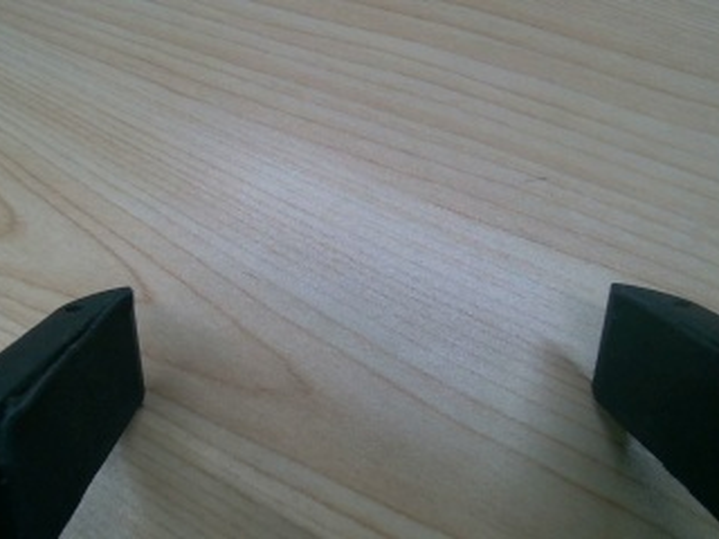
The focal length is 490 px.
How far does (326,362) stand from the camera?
0.336 feet

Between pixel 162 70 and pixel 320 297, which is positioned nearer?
pixel 320 297

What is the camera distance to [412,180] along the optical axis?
0.407 ft

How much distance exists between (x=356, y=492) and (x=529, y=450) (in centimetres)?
3.5

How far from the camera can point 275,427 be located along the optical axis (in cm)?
9.6

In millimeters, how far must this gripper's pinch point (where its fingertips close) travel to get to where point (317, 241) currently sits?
16

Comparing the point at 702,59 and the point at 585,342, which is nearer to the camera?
the point at 585,342

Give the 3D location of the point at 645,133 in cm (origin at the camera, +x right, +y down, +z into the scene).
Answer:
(7.6, -3.6, 13.6)

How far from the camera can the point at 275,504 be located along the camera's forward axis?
0.090 metres

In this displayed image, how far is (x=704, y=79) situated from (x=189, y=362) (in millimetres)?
160

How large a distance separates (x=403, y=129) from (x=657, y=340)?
8.0 centimetres

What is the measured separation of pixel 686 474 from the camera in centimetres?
7.2

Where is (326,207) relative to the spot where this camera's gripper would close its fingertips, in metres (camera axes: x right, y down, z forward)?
(-0.008, -0.021, 0.006)

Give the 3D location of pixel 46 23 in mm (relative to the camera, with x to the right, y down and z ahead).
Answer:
(-97, -76, 143)

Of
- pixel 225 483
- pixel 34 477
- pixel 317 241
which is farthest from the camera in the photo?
pixel 317 241

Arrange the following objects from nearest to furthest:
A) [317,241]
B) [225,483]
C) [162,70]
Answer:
1. [225,483]
2. [317,241]
3. [162,70]

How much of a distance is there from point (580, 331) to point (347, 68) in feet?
0.306

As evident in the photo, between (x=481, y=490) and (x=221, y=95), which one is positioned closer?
(x=481, y=490)

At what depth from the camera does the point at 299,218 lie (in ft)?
0.384

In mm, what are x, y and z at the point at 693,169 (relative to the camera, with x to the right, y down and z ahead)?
(85, -26, 132)

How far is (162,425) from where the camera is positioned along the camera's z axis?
3.72 inches

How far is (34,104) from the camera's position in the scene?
128mm

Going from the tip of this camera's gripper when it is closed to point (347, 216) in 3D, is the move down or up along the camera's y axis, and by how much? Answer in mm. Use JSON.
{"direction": "up", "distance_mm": 19}

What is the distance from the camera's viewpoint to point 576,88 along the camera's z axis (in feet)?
0.467

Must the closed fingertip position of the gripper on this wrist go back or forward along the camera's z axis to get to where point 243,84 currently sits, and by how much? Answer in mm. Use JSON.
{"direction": "forward", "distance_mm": 23}

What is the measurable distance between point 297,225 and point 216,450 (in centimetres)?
5.3
